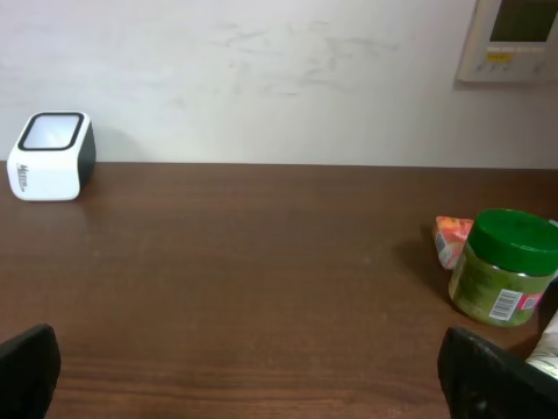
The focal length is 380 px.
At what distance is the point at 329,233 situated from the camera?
0.47m

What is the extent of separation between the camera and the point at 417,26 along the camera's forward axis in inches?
21.88

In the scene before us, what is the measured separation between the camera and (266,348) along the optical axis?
1.012ft

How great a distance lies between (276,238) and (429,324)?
0.18 meters

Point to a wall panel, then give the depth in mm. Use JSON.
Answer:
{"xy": [538, 42], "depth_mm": 570}

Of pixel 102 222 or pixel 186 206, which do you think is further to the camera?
pixel 186 206

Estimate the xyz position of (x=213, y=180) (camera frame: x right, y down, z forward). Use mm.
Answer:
(-102, -44, 574)

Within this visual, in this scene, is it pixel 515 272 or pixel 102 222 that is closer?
pixel 515 272

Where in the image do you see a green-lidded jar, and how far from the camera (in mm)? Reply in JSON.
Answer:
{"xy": [505, 268], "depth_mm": 313}

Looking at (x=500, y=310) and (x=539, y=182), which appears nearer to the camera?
(x=500, y=310)

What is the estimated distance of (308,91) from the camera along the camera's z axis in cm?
59.1

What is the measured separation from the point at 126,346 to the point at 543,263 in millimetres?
332

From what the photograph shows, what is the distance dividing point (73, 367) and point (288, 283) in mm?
203

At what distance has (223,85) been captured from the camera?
575 millimetres

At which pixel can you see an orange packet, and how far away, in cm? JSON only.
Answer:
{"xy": [453, 238], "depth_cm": 42.3}

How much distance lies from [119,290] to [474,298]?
32.4 cm

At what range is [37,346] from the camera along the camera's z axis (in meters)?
0.08

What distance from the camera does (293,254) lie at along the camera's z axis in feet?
1.39

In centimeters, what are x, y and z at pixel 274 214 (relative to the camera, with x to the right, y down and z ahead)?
(-0.6, 0.7, 49.7)

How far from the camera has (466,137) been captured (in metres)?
0.65
